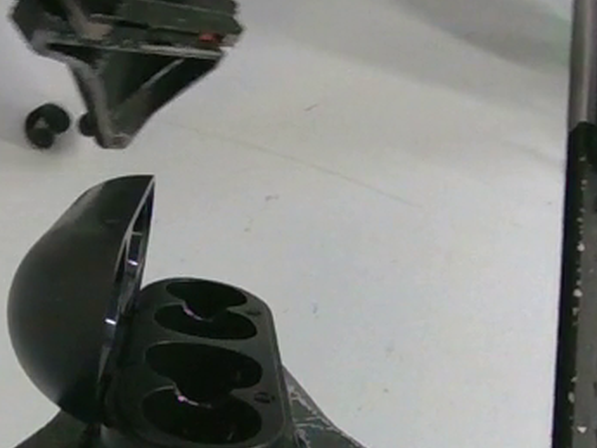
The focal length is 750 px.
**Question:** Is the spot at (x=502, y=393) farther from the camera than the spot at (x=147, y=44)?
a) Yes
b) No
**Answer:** a)

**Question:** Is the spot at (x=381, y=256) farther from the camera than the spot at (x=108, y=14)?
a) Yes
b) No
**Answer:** a)

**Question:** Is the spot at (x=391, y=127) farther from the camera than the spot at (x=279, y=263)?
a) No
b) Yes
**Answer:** b)

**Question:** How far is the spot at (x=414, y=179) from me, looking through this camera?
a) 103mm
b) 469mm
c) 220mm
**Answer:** b)

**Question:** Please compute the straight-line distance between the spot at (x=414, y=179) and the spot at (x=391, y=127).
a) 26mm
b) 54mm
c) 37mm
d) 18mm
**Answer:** c)

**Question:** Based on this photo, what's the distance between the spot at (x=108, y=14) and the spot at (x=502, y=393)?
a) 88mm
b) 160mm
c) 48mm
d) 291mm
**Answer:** d)

